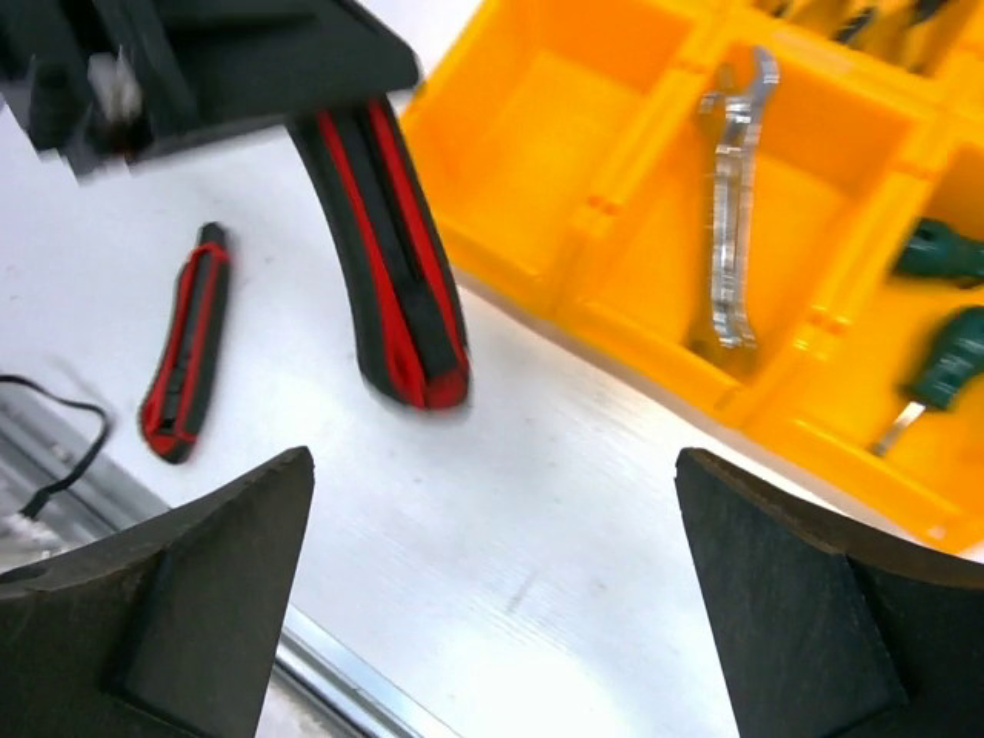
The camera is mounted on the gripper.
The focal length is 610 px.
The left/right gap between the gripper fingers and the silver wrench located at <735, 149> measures 5.1 inches right.
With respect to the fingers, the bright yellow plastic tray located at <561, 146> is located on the right.
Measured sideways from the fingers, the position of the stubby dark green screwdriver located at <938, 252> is 9.4 inches right.
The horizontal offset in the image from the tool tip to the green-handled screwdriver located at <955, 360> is 9.6 inches right.
